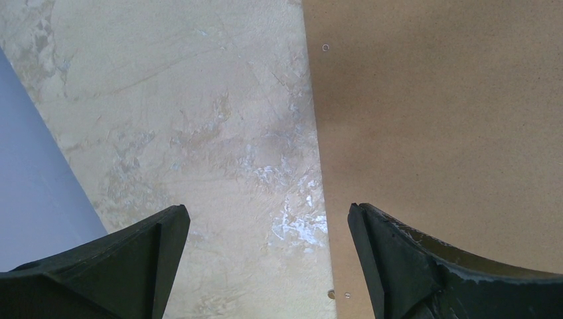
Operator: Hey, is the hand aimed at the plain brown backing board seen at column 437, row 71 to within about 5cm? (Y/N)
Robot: N.
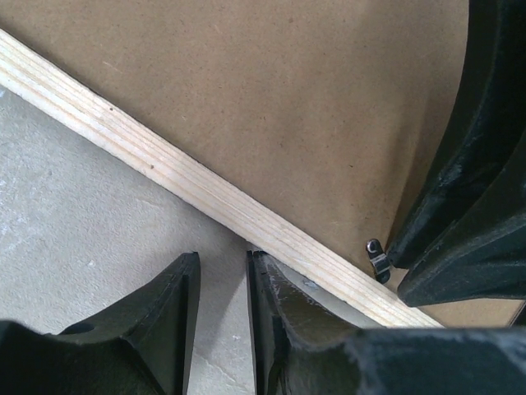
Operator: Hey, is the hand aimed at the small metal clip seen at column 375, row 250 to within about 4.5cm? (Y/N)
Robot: N.
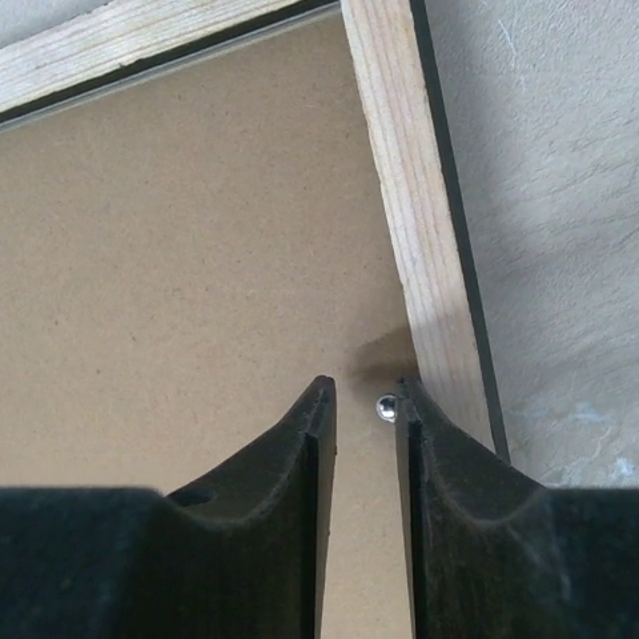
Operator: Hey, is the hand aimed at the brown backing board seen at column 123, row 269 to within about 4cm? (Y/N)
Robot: N.
